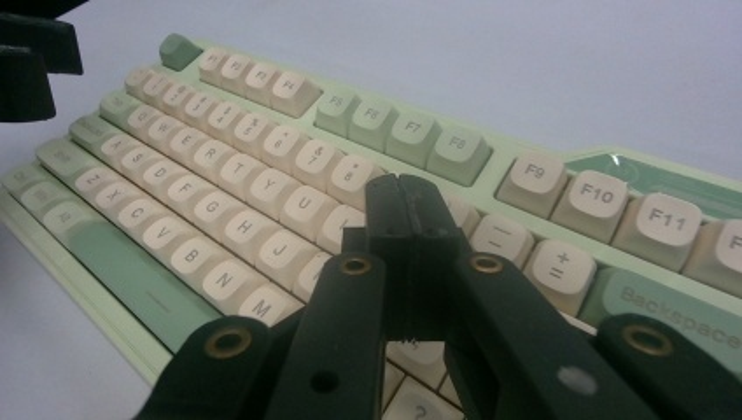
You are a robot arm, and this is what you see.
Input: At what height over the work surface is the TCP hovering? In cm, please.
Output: The drop is 4.2cm.
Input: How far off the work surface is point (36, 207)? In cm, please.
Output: Its height is 2.8cm.
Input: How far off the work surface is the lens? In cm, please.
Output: It's 13.7cm up.
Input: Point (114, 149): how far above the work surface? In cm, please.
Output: It's 3.0cm up.
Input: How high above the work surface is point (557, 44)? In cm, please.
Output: Its height is 0.0cm.
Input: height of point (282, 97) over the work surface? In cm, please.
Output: Its height is 3.6cm.
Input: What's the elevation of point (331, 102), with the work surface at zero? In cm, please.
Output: It's 3.7cm up.
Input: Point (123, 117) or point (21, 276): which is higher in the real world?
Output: Point (123, 117) is higher.
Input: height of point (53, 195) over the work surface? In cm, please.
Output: It's 2.8cm up.
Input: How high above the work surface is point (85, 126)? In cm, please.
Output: Its height is 3.0cm.
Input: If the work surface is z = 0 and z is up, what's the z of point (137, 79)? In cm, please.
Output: Its height is 3.4cm.
